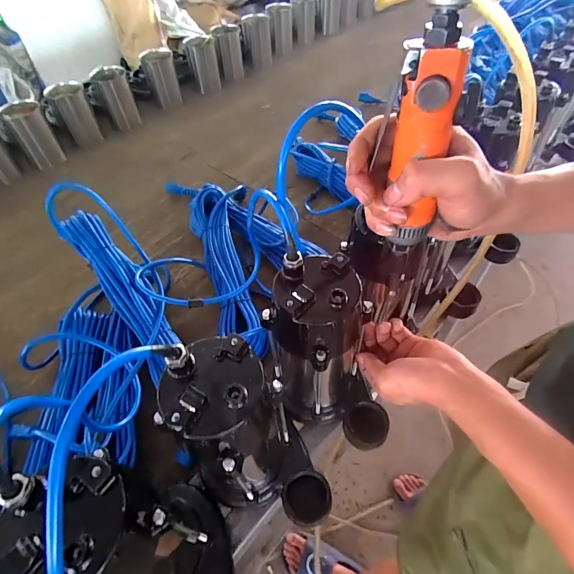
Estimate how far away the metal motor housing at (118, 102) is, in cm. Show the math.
Opposite edges: (101, 66), (136, 126)
True size ≈ 19.1 cm
Size in pixels = √((136 - 101)² + (126 - 66)²) = 69 px
Focal length ≈ 360 px
Depth = focal length · true size / size in pixels = 360 · 19.1 / 69 = 99.7 cm
